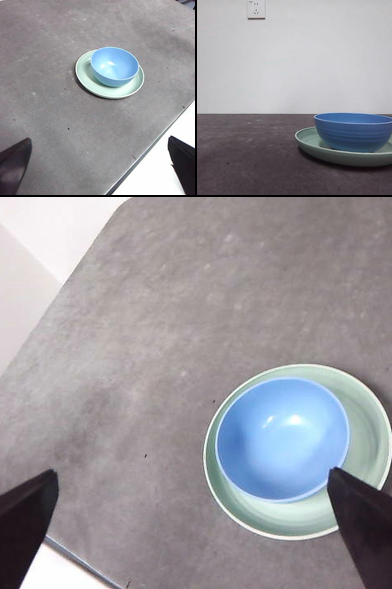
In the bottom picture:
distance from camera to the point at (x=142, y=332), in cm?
Roughly 65 cm.
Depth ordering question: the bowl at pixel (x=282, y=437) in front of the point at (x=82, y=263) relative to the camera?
yes
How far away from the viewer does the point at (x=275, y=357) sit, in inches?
Close to 19 in.
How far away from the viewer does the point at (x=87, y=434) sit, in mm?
It's 582 mm away.
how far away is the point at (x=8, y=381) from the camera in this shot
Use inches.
It's 31 in away.
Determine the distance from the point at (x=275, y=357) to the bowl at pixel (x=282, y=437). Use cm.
Best guess: 12 cm.
